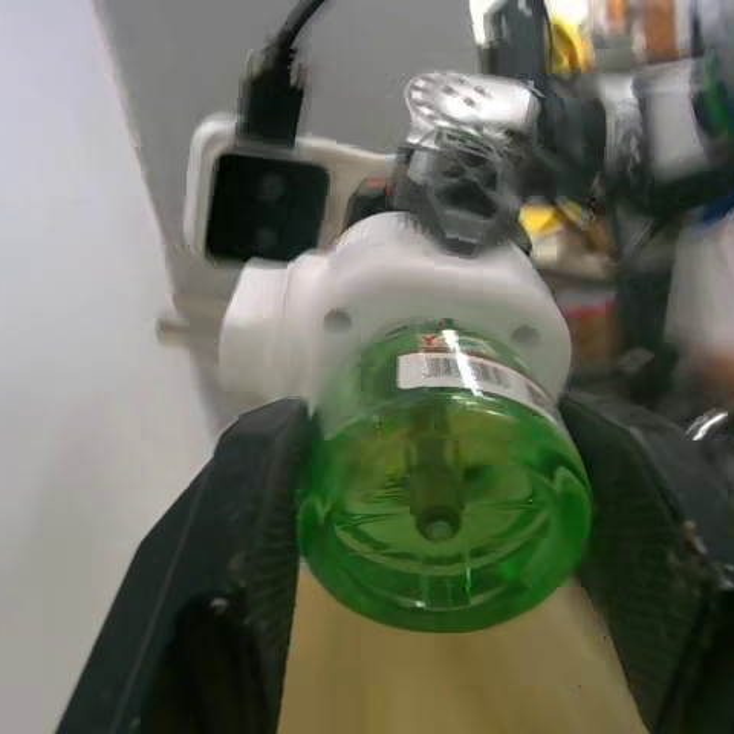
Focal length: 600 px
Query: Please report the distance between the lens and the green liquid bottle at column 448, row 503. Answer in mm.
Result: Looks like 89 mm.
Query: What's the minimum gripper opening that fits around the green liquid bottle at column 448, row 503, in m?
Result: I'd put it at 0.039 m.
